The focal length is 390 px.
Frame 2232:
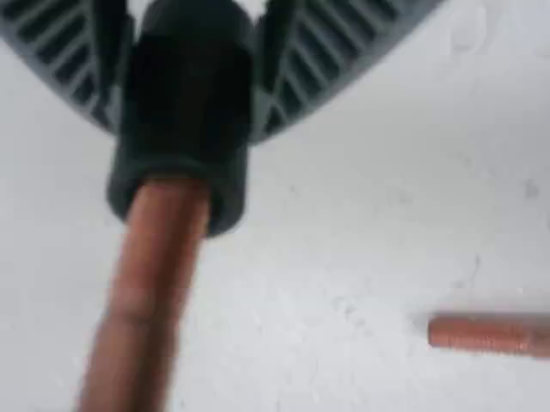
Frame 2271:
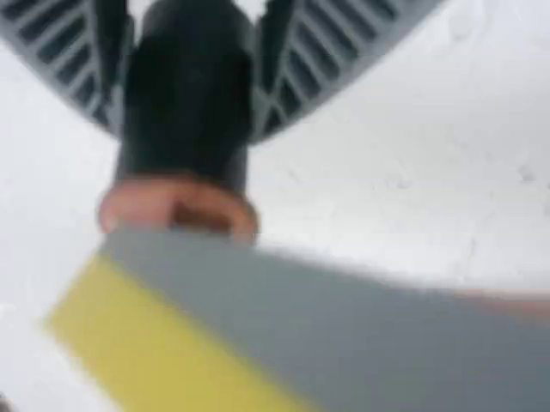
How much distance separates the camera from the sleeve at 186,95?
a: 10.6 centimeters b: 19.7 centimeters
a: 10.6 centimeters
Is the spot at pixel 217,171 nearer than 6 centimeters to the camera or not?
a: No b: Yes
a: No
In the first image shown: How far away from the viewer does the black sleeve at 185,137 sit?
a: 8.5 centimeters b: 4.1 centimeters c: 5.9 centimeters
c: 5.9 centimeters
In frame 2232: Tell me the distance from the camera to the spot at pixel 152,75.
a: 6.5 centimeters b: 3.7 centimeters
a: 6.5 centimeters
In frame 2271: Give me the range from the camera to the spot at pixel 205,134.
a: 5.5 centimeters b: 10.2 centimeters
b: 10.2 centimeters
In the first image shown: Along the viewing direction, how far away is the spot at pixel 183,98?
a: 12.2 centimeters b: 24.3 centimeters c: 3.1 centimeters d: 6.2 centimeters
d: 6.2 centimeters
